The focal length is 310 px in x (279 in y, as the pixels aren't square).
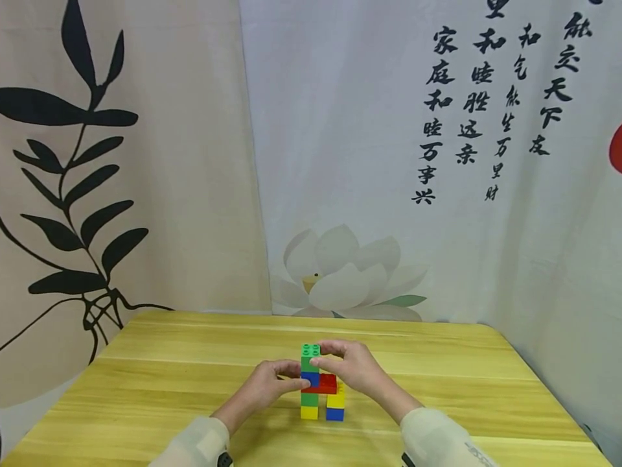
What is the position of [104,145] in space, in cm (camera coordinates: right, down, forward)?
(-43.3, -20.4, 63.0)

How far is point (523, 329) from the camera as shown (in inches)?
29.50

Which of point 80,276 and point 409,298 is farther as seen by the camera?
point 409,298

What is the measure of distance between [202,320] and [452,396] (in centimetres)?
61.5

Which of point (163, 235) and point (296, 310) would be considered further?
point (296, 310)

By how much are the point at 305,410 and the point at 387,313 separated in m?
0.386

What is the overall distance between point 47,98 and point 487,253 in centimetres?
98.9

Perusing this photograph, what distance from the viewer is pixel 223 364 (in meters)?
0.680

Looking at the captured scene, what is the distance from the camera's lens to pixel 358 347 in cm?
49.9

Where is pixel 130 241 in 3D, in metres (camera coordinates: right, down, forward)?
(-0.441, 0.023, 0.739)

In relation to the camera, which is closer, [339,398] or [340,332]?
[339,398]

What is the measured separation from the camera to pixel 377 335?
0.805m

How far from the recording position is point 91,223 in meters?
0.662

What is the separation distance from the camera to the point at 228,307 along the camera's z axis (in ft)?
2.803

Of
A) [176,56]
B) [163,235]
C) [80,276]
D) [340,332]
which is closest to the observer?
[176,56]

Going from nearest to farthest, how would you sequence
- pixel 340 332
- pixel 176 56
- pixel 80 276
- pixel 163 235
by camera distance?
1. pixel 176 56
2. pixel 80 276
3. pixel 163 235
4. pixel 340 332

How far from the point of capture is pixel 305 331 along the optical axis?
0.807 metres

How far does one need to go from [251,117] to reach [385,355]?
65.7 centimetres

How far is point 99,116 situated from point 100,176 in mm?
136

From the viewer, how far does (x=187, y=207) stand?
2.300 feet

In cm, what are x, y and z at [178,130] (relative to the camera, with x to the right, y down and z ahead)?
(-26.8, -23.1, 61.4)

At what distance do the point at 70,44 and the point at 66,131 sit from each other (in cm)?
16.5

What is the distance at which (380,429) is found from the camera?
0.560 meters
